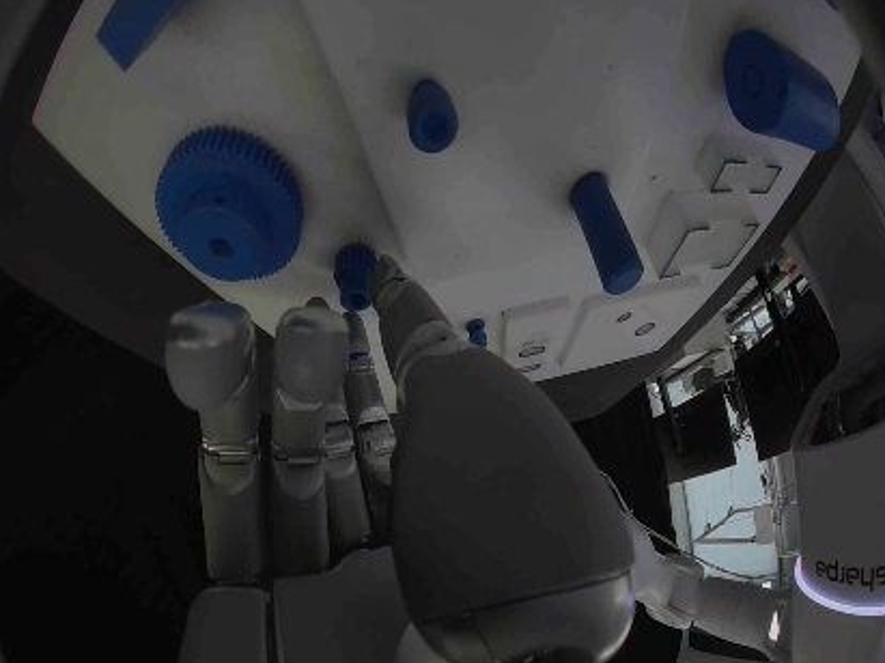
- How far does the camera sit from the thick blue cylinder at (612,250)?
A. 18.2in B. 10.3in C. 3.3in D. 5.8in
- C
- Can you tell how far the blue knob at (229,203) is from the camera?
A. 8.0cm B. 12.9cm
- A
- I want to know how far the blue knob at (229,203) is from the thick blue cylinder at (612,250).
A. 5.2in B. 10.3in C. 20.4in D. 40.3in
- A
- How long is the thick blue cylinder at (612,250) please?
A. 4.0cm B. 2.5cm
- A
